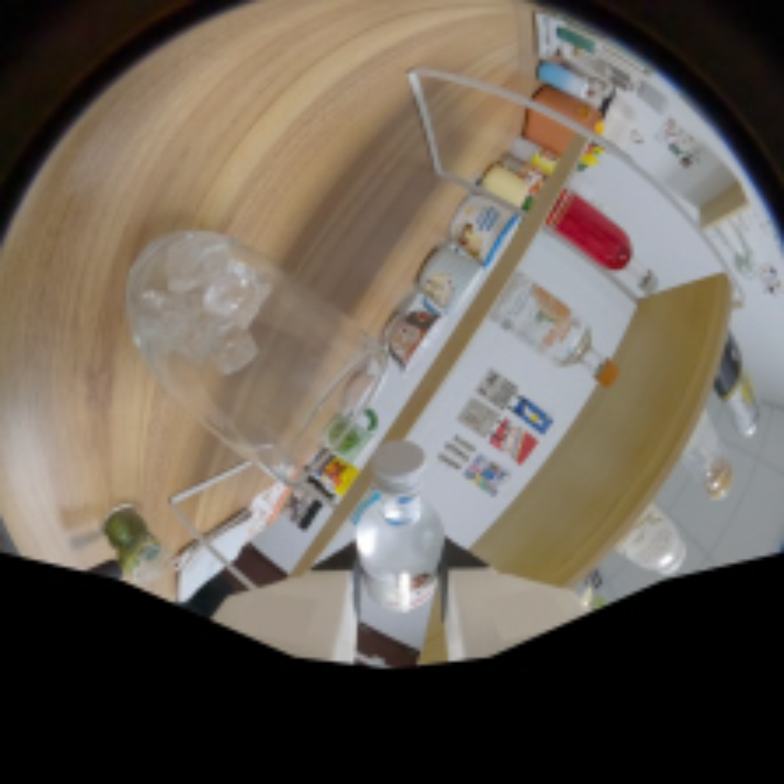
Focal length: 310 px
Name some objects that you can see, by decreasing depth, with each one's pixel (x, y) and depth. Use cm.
- white food can: [449, 274]; 52.1 cm
- white food can: [481, 229]; 48.7 cm
- clear acrylic stand: [190, 526]; 23.5 cm
- red bottle: [579, 222]; 15.3 cm
- ice cube: [183, 264]; 8.9 cm
- ice cube: [152, 299]; 8.7 cm
- ice cube: [236, 299]; 8.6 cm
- ice cube: [204, 334]; 8.3 cm
- ice cube: [236, 348]; 8.2 cm
- clear plastic pitcher: [253, 355]; 8.1 cm

